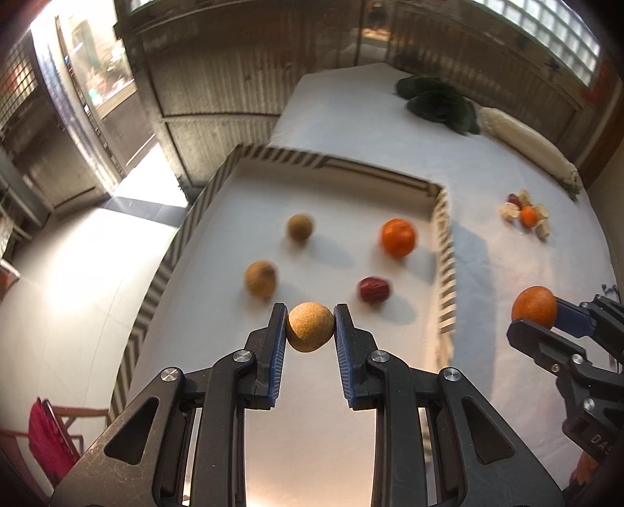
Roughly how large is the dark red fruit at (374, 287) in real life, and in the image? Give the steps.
True size ≈ 2.1 cm
Edges: (374, 276), (374, 303)
Apparent size = 303 - 276 = 27 px
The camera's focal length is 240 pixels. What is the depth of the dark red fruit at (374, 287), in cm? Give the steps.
Distance from the camera = focal length · true size / apparent size = 240 · 2.1 / 27 = 18.7 cm
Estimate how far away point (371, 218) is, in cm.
23.2
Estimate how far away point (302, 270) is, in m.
0.204
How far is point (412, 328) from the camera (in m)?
0.180
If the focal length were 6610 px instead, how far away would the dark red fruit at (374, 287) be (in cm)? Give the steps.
Distance from the camera = focal length · true size / apparent size = 6610 · 2.1 / 27 = 514.1 cm
